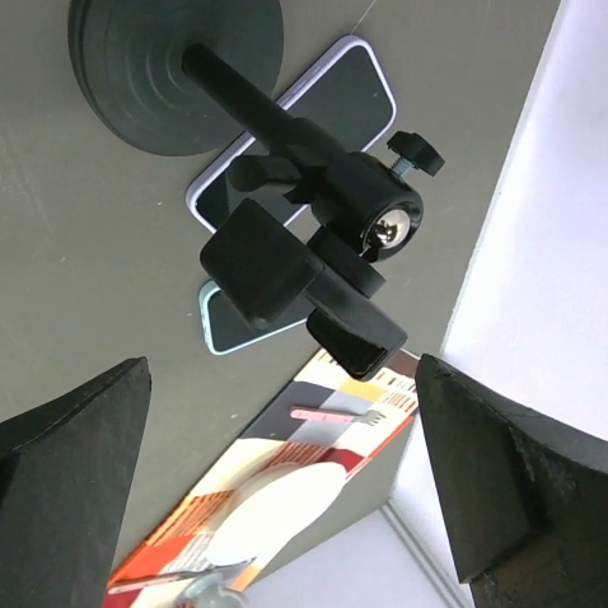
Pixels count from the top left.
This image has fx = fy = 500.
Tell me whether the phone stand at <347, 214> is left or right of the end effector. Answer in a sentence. To reach the phone stand at <347, 214>, the hand has to go right.
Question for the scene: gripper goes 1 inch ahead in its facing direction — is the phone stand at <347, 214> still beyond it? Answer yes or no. yes
